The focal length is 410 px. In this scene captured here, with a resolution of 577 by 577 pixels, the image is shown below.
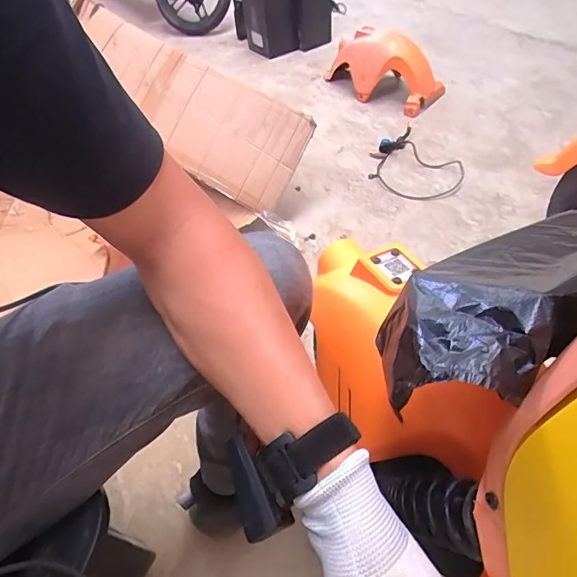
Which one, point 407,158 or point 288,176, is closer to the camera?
point 288,176

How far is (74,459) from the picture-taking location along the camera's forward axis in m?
0.326

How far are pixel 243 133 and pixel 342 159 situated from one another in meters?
0.376

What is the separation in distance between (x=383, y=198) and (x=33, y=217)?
94.3 centimetres

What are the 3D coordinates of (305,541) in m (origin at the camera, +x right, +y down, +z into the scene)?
(0.026, 0.384, 0.618)

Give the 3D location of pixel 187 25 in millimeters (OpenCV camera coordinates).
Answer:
(-505, -1317, 2044)

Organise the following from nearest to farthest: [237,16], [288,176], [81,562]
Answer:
[81,562] < [288,176] < [237,16]

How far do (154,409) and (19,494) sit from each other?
11.6 cm

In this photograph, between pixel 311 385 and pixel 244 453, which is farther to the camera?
pixel 244 453

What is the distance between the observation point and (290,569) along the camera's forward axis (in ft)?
1.969

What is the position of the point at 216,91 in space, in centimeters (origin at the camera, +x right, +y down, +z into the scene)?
(-18.2, -49.6, 102.9)

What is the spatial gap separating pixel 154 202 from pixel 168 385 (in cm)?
15.2

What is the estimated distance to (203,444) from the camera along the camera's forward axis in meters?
0.533

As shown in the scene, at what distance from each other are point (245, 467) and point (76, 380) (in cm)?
15.1

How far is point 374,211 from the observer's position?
108.4 centimetres

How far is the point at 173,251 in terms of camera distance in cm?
27.3

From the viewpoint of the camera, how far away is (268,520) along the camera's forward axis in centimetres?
26.9

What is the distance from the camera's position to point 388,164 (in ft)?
3.904

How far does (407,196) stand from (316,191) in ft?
0.814

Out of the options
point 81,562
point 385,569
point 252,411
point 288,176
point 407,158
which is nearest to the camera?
point 385,569

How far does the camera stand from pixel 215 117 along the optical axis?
3.367 feet

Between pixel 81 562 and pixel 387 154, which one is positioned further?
pixel 387 154

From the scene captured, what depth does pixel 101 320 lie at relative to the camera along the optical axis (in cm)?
32.9
